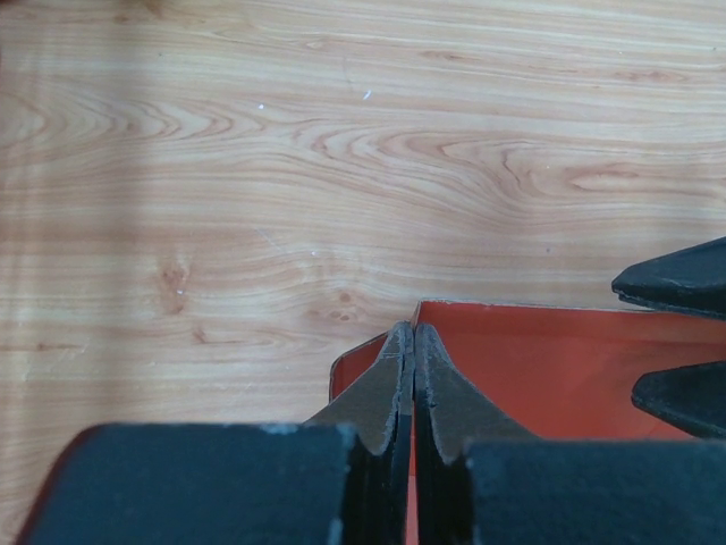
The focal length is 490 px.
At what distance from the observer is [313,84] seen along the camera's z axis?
308mm

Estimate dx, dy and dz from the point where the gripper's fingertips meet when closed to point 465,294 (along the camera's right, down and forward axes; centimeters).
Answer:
(4.3, -0.6, 12.7)

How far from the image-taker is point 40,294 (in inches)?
10.65

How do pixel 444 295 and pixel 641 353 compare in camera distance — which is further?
pixel 444 295

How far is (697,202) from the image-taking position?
0.963ft

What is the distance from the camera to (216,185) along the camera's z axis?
289 mm

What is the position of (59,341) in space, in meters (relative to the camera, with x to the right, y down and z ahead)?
(-0.152, 0.035, 0.264)

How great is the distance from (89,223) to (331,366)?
152 mm

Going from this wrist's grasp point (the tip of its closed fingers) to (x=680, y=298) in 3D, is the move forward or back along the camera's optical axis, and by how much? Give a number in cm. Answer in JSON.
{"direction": "back", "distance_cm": 2.4}

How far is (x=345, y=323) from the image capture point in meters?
0.270

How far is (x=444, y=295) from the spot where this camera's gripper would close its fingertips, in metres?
0.131

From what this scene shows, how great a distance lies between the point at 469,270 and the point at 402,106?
0.368 ft

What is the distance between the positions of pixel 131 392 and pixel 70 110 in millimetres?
165

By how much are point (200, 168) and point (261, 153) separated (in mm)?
35

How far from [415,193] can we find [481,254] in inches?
2.10

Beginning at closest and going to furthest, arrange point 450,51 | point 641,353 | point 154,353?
point 641,353
point 154,353
point 450,51

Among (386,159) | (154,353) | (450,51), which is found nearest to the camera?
(154,353)

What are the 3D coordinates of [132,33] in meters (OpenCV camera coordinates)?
(-0.138, -0.145, 0.313)

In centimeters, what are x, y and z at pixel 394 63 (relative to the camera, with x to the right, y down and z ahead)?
(2.1, -13.4, 31.4)

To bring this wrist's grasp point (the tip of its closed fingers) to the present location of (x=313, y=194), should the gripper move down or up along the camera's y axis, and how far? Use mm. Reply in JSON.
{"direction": "up", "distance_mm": 64}

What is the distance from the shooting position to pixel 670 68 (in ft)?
1.048

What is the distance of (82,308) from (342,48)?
213 mm

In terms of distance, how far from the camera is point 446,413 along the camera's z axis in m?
0.081

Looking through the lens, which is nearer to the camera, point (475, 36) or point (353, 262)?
point (353, 262)

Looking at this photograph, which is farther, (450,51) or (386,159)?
(450,51)

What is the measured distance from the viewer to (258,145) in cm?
29.6

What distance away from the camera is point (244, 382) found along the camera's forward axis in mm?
261
